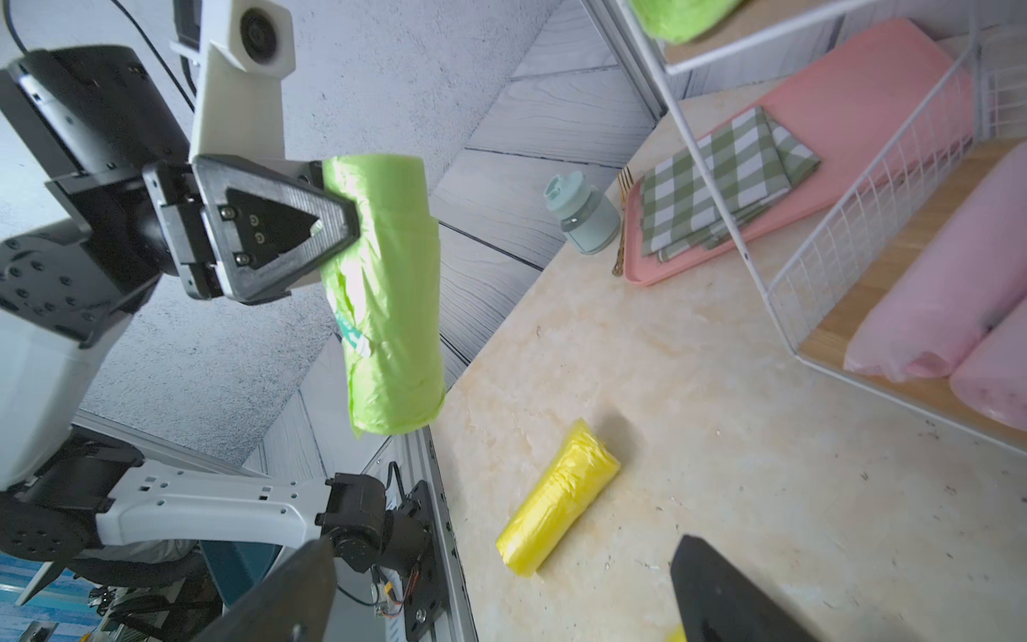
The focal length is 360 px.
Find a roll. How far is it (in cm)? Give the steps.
Location: (583, 469)
Endpoints: (502, 559), (600, 442)
Size in pixels = sqrt((600 - 502)^2 + (559 - 442)^2) = 153 px
Actual size: about 13.8 cm
Depth = focal length * actual size / size in pixels = 360 * 13.8 / 153 = 32.5 cm
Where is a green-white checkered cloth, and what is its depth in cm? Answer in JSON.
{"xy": [757, 161], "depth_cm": 38.7}
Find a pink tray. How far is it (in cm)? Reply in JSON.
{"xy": [850, 99], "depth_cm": 35.7}
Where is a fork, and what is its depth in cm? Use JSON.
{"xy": [626, 181], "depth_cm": 57.0}
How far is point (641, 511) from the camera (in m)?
0.311
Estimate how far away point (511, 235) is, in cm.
66.9
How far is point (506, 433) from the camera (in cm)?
49.3
